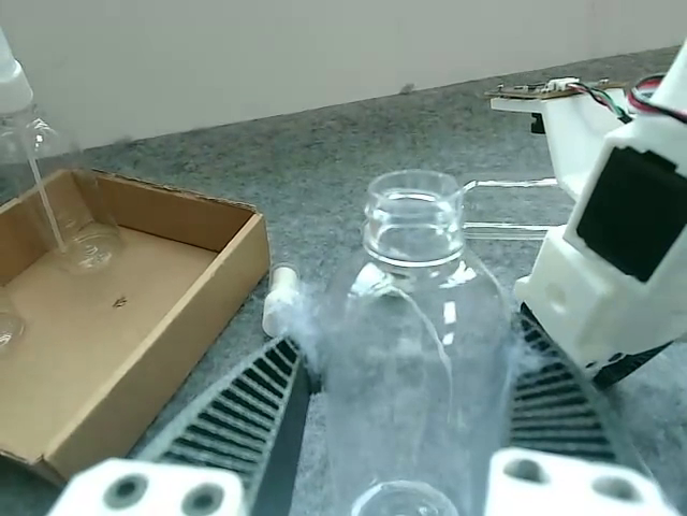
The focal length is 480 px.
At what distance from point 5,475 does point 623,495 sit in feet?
0.79

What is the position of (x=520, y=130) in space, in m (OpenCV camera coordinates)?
(0.149, -0.106, 0.409)

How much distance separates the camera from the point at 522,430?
0.09 meters

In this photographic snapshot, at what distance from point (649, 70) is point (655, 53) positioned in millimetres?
51

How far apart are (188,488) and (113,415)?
0.463 feet

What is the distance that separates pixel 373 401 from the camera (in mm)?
119

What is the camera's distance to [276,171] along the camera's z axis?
38.0 centimetres

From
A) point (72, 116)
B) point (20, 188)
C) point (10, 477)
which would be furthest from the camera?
point (72, 116)

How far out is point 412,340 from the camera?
113 mm

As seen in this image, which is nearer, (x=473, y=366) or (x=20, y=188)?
(x=473, y=366)

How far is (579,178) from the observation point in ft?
0.61

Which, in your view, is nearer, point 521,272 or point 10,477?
point 10,477

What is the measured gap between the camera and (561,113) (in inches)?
7.56

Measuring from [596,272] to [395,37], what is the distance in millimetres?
353

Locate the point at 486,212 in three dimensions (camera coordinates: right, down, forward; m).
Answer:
(0.098, -0.030, 0.330)

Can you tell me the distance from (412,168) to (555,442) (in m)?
0.30

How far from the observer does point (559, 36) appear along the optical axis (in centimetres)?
48.6

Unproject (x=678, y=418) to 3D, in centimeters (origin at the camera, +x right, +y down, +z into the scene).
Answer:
(15.0, 7.2, 21.6)

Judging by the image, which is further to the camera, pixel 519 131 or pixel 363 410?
pixel 519 131

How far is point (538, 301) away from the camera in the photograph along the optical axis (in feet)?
0.60

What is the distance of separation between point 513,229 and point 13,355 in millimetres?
299

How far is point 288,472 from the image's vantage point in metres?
0.10

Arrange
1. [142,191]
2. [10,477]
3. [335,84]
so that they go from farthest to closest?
[335,84], [142,191], [10,477]
